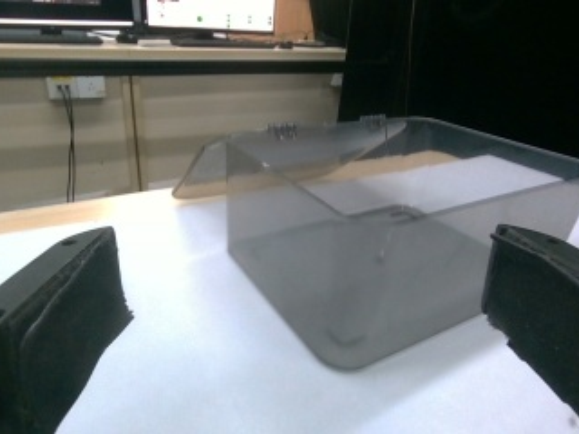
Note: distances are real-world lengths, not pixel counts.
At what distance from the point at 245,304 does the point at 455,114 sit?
1.38m

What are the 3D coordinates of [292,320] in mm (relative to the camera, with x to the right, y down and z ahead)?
(1, 67, 253)

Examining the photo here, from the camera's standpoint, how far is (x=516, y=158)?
0.34 m

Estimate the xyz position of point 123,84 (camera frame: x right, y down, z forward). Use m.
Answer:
(-0.561, -0.450, 1.291)

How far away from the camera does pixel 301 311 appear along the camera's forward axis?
0.24m

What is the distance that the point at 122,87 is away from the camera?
129.6 centimetres

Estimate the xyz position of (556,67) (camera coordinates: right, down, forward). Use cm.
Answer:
(74.4, -41.8, 114.4)

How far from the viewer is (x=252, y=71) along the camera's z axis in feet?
3.80

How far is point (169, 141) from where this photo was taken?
148.9 centimetres

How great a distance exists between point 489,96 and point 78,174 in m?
1.41

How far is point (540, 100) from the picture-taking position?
1.20m

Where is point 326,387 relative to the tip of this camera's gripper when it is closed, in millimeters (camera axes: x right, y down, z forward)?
(18, 87, 104)

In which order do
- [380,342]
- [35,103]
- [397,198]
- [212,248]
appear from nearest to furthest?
[380,342] < [212,248] < [397,198] < [35,103]

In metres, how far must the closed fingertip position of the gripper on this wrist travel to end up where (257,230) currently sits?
0.16

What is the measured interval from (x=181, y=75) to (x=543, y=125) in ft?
3.46

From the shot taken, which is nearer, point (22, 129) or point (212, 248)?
point (212, 248)

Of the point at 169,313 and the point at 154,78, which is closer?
the point at 169,313

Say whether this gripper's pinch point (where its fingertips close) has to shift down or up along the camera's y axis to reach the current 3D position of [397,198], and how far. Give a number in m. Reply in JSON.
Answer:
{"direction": "up", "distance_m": 0.029}

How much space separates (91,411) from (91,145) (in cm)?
131.0

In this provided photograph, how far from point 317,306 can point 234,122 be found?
147.0 cm

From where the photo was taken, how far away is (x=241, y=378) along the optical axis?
218 mm

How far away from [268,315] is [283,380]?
0.05 m

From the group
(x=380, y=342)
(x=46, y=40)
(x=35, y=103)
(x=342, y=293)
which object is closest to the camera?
(x=342, y=293)

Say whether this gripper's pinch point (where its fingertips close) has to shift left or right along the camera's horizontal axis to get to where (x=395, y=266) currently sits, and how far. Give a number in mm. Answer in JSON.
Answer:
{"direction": "right", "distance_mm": 51}

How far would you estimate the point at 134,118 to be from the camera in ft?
4.49

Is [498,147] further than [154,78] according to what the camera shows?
No

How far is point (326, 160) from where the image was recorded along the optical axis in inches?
14.75
